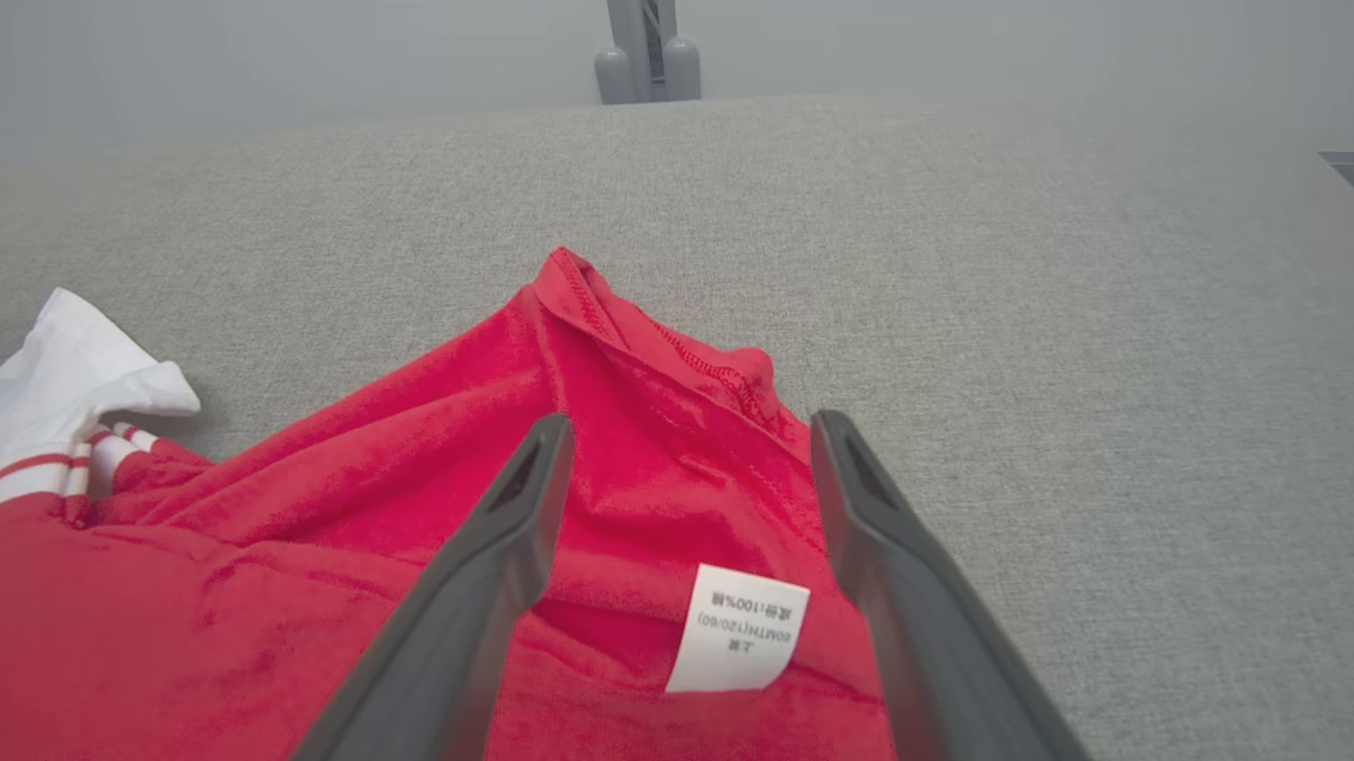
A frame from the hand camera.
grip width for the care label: 26 mm
